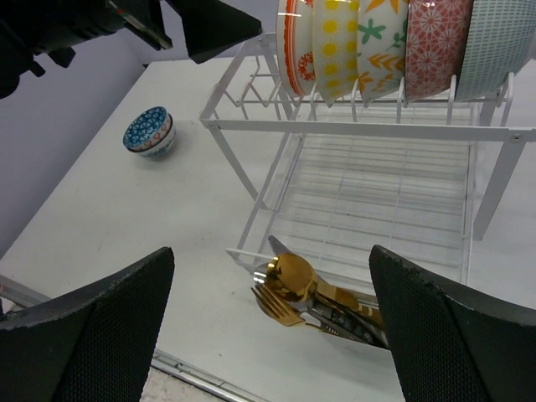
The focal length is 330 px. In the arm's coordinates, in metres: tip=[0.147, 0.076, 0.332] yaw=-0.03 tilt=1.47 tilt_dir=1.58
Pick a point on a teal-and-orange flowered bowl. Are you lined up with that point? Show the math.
Teal-and-orange flowered bowl: pixel (381, 42)
Where the gripper would land if lowered vertically: (357, 358)
Offset right in the picture ≈ 0.074 m
Offset up in the picture ≈ 0.158 m
Picture right, in the arm's axes = (cos(yaw), sin(yaw)) = (cos(-0.03), sin(-0.03)) = (1.000, -0.030)
Picture up, in the arm's axes = (-sin(yaw), cos(yaw)) = (0.030, 1.000)
Move = offset right · picture right + offset up · picture up = 0.074 · (1.000, -0.030) + 0.158 · (0.030, 1.000) = (0.079, 0.156) m
Target = tip + move = (0.147, 0.076) + (0.079, 0.156) = (0.226, 0.232) m
Length of the move = √(0.079² + 0.156²) = 0.175 m
Lined up (within 0.02 m)? 0.175 ≥ 0.02, so no
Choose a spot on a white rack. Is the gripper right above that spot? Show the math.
White rack: pixel (359, 127)
Where the gripper would land if lowered vertically: (357, 358)
Offset right in the picture ≈ 0.050 m
Offset up in the picture ≈ 0.146 m
Picture right, in the arm's axes = (cos(yaw), sin(yaw)) = (cos(-0.03), sin(-0.03)) = (1.000, -0.030)
Picture up, in the arm's axes = (-sin(yaw), cos(yaw)) = (0.030, 1.000)
Move = offset right · picture right + offset up · picture up = 0.050 · (1.000, -0.030) + 0.146 · (0.030, 1.000) = (0.054, 0.144) m
Target = tip + move = (0.147, 0.076) + (0.054, 0.144) = (0.201, 0.220) m
Length of the move = √(0.054² + 0.144²) = 0.154 m
Lined up (within 0.02 m)? 0.154 ≥ 0.02, so no
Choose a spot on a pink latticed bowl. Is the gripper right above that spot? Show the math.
Pink latticed bowl: pixel (435, 42)
Where the gripper would land if lowered vertically: (357, 358)
Offset right in the picture ≈ 0.108 m
Offset up in the picture ≈ 0.147 m
Picture right, in the arm's axes = (cos(yaw), sin(yaw)) = (cos(-0.03), sin(-0.03)) = (1.000, -0.030)
Picture up, in the arm's axes = (-sin(yaw), cos(yaw)) = (0.030, 1.000)
Move = offset right · picture right + offset up · picture up = 0.108 · (1.000, -0.030) + 0.147 · (0.030, 1.000) = (0.112, 0.144) m
Target = tip + move = (0.147, 0.076) + (0.112, 0.144) = (0.259, 0.220) m
Length of the move = √(0.112² + 0.144²) = 0.182 m
Lined up (within 0.02 m)? 0.182 ≥ 0.02, so no
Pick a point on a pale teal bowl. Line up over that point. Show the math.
Pale teal bowl: pixel (502, 42)
Where the gripper would land if lowered vertically: (357, 358)
Offset right in the picture ≈ 0.147 m
Offset up in the picture ≈ 0.138 m
Picture right, in the arm's axes = (cos(yaw), sin(yaw)) = (cos(-0.03), sin(-0.03)) = (1.000, -0.030)
Picture up, in the arm's axes = (-sin(yaw), cos(yaw)) = (0.030, 1.000)
Move = offset right · picture right + offset up · picture up = 0.147 · (1.000, -0.030) + 0.138 · (0.030, 1.000) = (0.151, 0.134) m
Target = tip + move = (0.147, 0.076) + (0.151, 0.134) = (0.298, 0.210) m
Length of the move = √(0.151² + 0.134²) = 0.202 m
Already lined up (within 0.02 m)? 0.202 ≥ 0.02, so no
